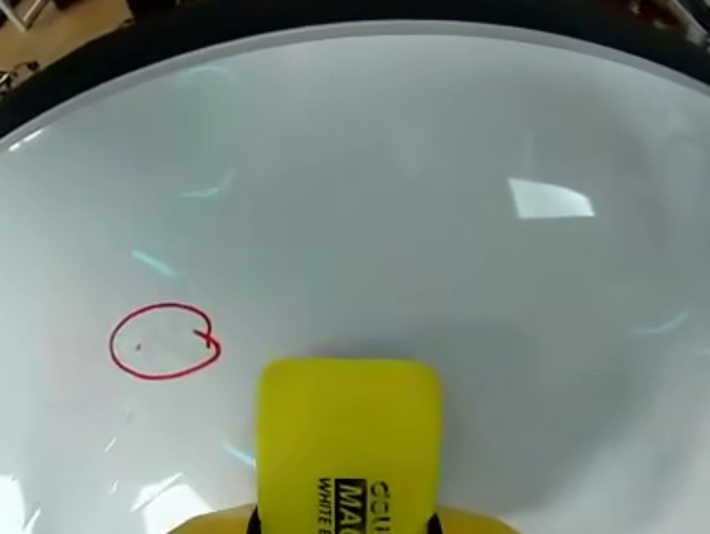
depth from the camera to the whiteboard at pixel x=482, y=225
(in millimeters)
140 millimeters
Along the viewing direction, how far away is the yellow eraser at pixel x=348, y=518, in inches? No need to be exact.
3 inches
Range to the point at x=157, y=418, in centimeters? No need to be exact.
12 centimeters
